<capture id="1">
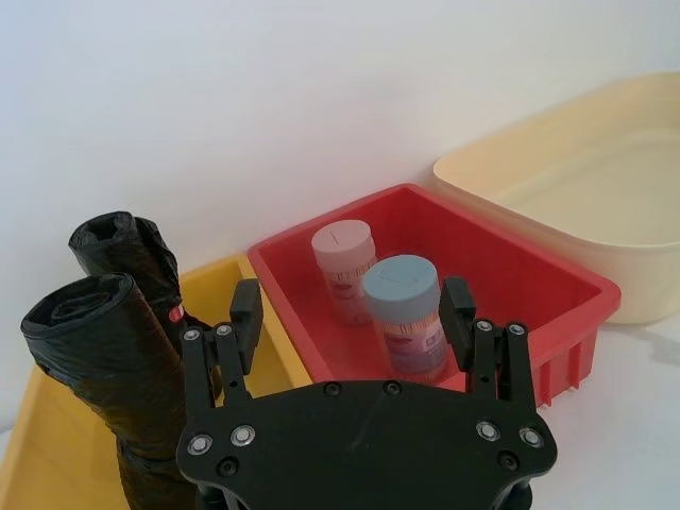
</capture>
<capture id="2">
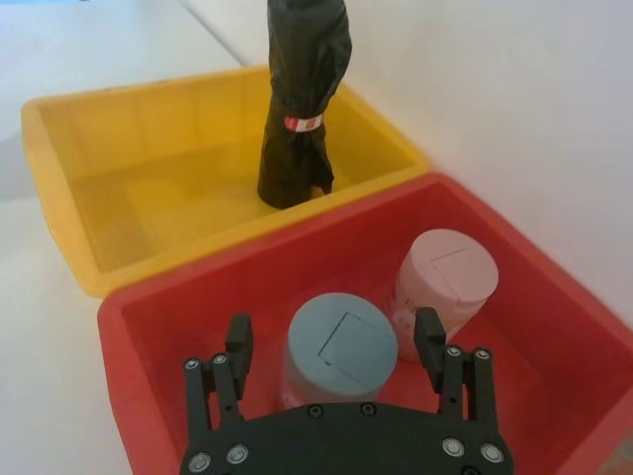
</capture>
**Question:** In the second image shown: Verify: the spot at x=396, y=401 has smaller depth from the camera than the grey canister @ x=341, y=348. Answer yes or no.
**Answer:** No

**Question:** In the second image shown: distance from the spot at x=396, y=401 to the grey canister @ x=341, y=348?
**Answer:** Approx. 0.096m

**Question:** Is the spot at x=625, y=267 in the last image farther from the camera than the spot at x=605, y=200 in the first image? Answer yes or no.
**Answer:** No

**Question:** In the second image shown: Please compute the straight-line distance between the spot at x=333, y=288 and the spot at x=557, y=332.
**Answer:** Approx. 0.144m

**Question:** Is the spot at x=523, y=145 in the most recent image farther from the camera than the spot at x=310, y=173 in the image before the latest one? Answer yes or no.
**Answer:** No

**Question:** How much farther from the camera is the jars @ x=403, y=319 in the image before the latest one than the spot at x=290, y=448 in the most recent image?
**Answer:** 0.163m

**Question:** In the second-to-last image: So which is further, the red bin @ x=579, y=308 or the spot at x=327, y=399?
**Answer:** The red bin @ x=579, y=308

